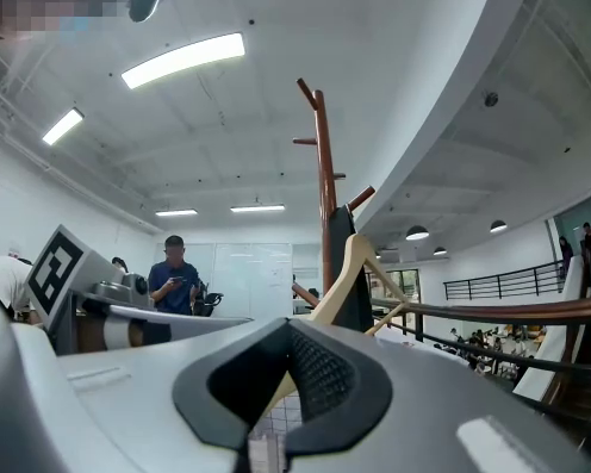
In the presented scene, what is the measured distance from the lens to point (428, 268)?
5656mm

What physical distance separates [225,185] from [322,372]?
4.680 m

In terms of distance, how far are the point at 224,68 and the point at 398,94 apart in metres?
2.079

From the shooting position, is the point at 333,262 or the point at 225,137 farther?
the point at 225,137

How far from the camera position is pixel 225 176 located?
3980mm

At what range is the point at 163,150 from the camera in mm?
2952

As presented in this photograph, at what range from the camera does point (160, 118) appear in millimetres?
2248

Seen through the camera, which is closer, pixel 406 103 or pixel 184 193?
pixel 406 103

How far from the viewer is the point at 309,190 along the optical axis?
14.444ft

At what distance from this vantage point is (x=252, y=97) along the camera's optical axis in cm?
214.6

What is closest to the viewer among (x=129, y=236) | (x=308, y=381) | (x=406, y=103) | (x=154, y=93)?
(x=308, y=381)

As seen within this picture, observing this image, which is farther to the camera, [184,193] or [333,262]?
[184,193]

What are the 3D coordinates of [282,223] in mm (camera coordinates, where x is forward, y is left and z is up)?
(5033, 351, 369)

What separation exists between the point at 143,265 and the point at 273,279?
13.131ft

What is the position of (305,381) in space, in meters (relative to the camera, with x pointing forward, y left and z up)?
(0.081, -0.006, -0.078)

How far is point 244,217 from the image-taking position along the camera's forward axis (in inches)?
201.78

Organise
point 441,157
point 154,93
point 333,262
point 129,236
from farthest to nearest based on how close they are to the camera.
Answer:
point 129,236, point 441,157, point 154,93, point 333,262

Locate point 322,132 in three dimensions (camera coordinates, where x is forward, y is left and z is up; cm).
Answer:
(39.2, -6.6, 24.7)

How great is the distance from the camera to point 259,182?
13.886 feet

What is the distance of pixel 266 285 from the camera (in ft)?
14.849

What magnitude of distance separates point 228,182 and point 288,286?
3.033 m

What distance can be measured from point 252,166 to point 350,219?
12.522 feet

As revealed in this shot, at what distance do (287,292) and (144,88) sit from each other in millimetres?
4986
